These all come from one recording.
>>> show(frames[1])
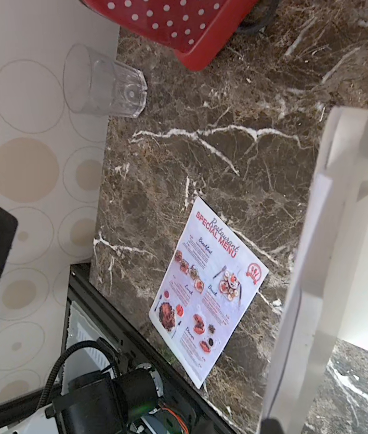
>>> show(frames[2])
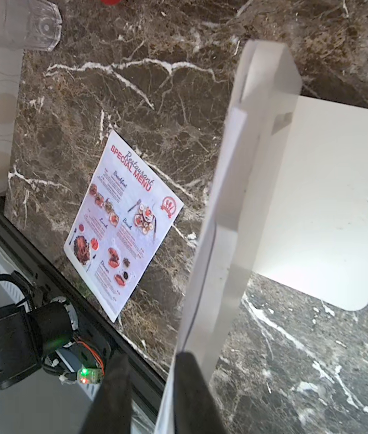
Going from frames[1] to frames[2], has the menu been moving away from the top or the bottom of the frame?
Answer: the bottom
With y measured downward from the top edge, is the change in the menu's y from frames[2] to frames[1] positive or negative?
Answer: positive
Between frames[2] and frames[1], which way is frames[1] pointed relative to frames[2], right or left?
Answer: left
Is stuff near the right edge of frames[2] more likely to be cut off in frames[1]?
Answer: yes
